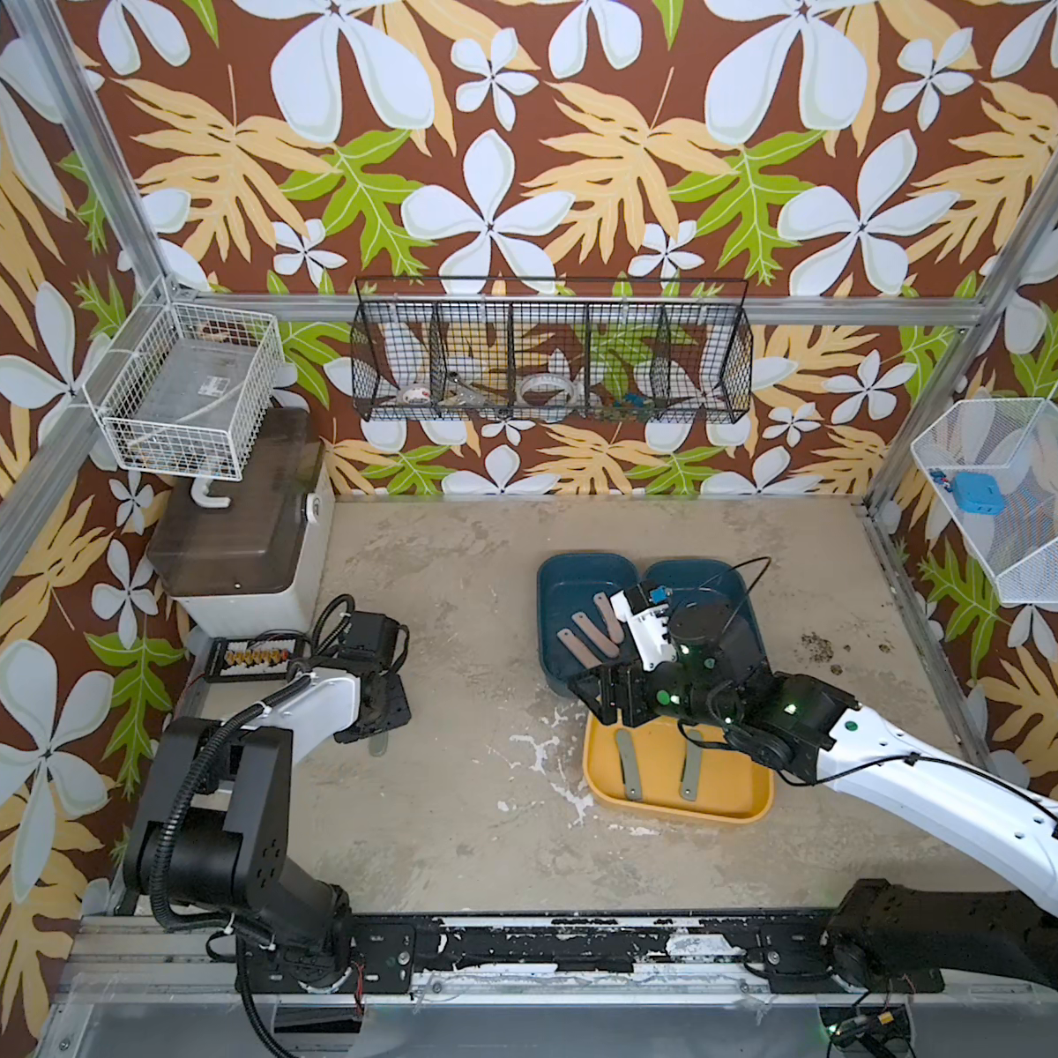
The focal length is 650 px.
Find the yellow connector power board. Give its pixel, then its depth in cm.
(228, 658), 98.7 cm
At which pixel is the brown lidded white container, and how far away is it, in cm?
(256, 553), 87.8 cm
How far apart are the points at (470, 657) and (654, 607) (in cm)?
41.7
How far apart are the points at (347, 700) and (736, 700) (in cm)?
37.9
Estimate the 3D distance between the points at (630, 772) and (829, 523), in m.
0.65
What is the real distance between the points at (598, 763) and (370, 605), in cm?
45.0
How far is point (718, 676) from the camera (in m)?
0.59
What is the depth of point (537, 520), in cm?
120.1
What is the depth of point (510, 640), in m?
1.03
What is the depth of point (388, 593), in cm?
109.4
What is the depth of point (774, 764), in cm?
54.3
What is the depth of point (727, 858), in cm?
82.9
